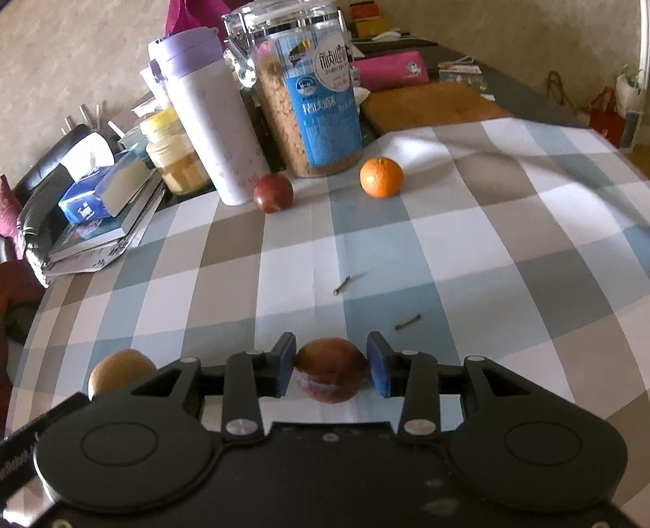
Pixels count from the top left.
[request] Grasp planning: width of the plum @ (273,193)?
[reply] 0.038 meters
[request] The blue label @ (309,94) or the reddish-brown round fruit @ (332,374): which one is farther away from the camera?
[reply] the blue label
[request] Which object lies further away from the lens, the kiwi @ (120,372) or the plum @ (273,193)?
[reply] the plum
